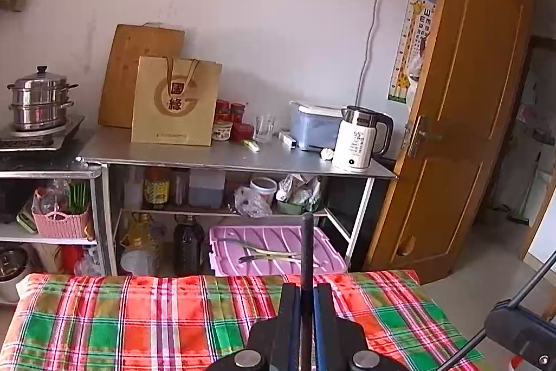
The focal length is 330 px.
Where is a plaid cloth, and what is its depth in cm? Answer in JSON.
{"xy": [82, 337], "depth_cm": 37.6}
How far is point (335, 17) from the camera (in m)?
1.425
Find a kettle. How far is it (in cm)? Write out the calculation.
Pixel: (359, 126)
Edge pixels: (357, 169), (370, 109)
Span in the image = √((370 − 357)² + (169 − 109)²) = 61 px
True span ≈ 23.9 cm
Distance = focal length × true span / span in the image = 330 × 23.9 / 61 = 129.3 cm
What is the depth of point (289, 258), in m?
1.374
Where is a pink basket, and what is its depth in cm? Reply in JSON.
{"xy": [55, 224], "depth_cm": 91.6}
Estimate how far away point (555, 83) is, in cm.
256.9
